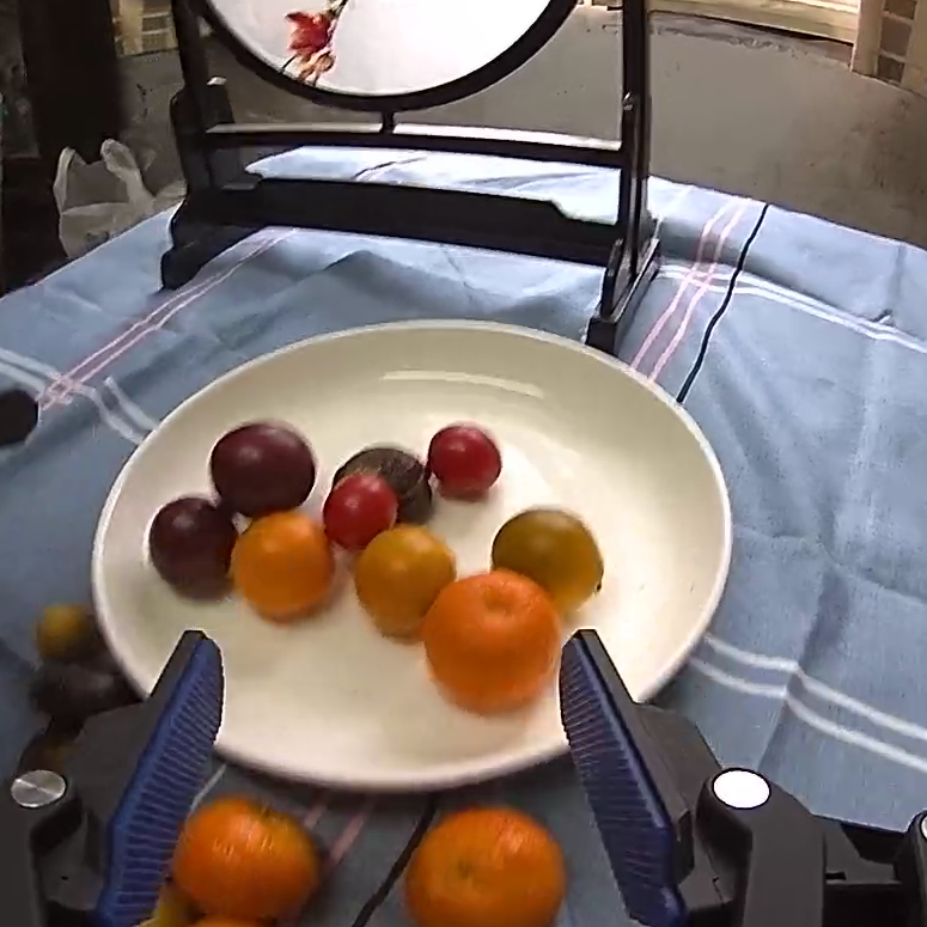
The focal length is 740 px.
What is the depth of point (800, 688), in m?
0.231
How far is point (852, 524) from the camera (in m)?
0.290
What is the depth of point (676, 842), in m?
0.070
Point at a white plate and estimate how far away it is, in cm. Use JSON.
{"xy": [339, 705], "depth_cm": 24.6}
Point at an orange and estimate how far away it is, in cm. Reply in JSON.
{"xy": [485, 883], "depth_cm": 16.8}
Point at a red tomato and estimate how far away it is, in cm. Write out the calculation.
Location: (359, 511)
Opposite edges: (326, 533), (389, 485)
Span in pixels = √((389 - 326)² + (533 - 485)²) = 79 px
True span ≈ 3.0 cm
Distance from the camera = focal length × true span / span in pixels = 740 × 3.0 / 79 = 28.1 cm
